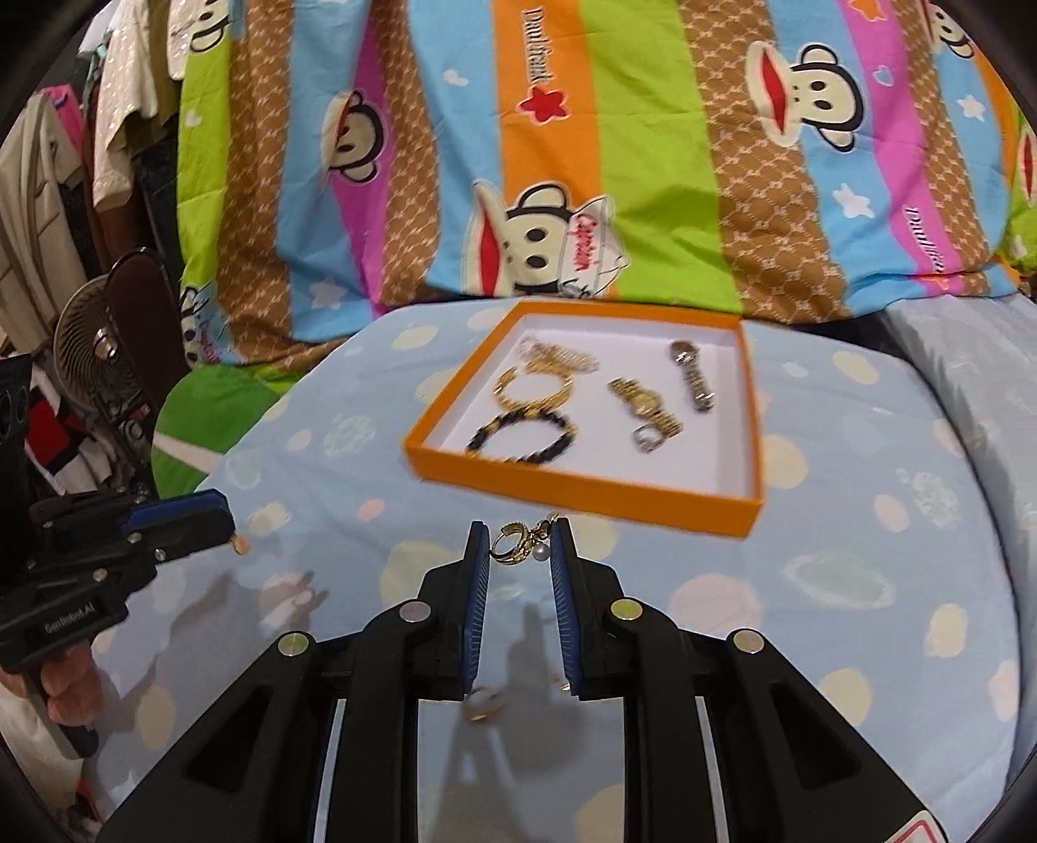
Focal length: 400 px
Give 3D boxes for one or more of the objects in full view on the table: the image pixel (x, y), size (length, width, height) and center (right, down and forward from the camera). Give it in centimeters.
1. orange box: [699, 511]; [22.9, 21.7, 2.9]; [6.3, -2.8, 28.2] cm

